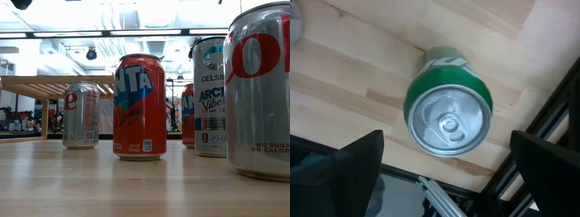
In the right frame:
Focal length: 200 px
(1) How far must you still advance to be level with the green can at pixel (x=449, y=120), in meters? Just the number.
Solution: 0.020
